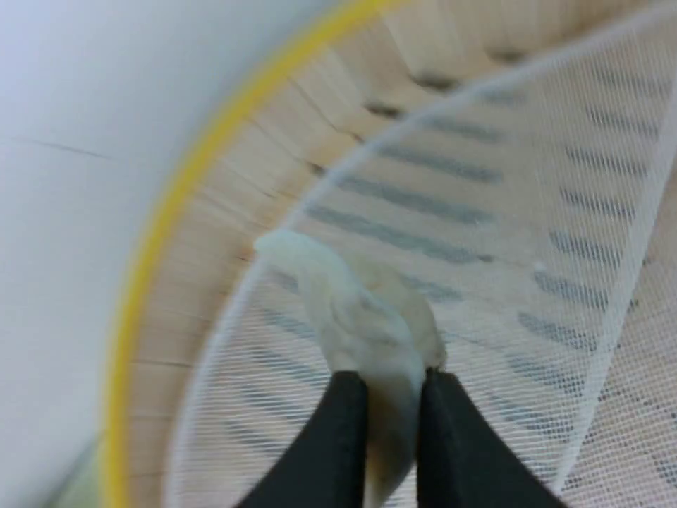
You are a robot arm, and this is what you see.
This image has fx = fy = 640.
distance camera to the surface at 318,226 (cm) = 22.1
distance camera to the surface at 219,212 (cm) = 21.2
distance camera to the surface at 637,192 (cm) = 18.8
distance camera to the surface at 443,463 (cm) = 8.4
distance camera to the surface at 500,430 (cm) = 18.7
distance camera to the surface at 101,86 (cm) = 18.5
